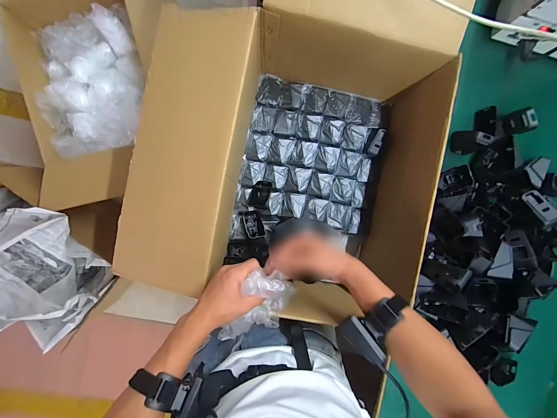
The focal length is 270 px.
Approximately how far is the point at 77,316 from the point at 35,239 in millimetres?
281

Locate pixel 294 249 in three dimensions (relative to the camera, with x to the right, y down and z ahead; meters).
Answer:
(0.027, 0.068, 0.451)

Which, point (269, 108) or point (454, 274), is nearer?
point (454, 274)

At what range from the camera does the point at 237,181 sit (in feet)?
2.181

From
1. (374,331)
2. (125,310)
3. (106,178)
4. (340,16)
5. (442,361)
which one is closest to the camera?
(442,361)

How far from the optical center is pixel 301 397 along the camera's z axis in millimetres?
329

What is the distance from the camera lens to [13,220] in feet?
2.724

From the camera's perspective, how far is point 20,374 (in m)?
1.223

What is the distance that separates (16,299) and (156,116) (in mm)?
728

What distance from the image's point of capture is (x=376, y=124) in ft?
2.235

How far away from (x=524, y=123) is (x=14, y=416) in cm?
210.1

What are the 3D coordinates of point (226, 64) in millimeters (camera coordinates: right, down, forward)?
(-93, -257, 475)

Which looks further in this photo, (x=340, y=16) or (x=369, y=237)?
(x=369, y=237)

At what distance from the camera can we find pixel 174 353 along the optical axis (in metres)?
0.352

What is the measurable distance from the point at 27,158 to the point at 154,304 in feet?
3.098

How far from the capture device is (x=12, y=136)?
125.0cm

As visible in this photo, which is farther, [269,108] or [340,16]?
[269,108]

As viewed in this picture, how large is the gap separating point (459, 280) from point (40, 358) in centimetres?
171.5

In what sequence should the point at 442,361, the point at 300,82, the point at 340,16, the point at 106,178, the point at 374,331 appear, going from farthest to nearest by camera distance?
the point at 106,178 > the point at 300,82 > the point at 340,16 > the point at 374,331 > the point at 442,361

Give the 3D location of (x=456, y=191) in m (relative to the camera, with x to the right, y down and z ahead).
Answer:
(0.339, -0.034, 0.510)

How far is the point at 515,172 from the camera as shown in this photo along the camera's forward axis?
49.2 cm

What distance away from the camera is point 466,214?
1.665 feet

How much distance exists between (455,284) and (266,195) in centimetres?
42.9
